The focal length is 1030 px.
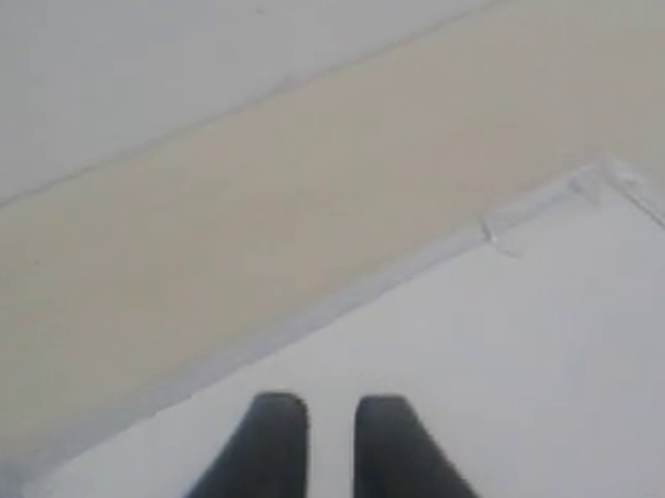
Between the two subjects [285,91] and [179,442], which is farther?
[285,91]

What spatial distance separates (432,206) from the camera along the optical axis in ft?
2.036

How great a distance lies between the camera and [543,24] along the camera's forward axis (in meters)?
0.747

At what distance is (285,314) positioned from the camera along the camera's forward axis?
566 mm

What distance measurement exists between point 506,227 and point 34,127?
10.91 inches

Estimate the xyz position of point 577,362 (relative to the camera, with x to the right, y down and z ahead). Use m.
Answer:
(0.128, 0.059, 0.540)

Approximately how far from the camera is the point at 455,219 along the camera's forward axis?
613 millimetres

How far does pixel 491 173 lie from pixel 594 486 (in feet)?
0.722

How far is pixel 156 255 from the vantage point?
1.962ft

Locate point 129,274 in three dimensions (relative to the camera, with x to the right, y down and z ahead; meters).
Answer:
(-0.115, 0.014, 0.588)

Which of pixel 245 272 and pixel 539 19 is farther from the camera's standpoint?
pixel 539 19

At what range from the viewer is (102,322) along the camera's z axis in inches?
22.23

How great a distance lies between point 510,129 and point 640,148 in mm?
82

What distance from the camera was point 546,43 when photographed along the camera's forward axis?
0.731m

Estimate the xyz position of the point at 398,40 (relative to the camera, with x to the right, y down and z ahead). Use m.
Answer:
(0.045, -0.142, 0.701)

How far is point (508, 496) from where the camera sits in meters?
0.488

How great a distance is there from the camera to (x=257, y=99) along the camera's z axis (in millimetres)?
667

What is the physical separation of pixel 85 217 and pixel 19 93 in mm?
89

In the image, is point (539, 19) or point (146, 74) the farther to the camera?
point (539, 19)

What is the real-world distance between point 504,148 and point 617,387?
0.189m

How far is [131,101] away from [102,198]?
0.204 ft
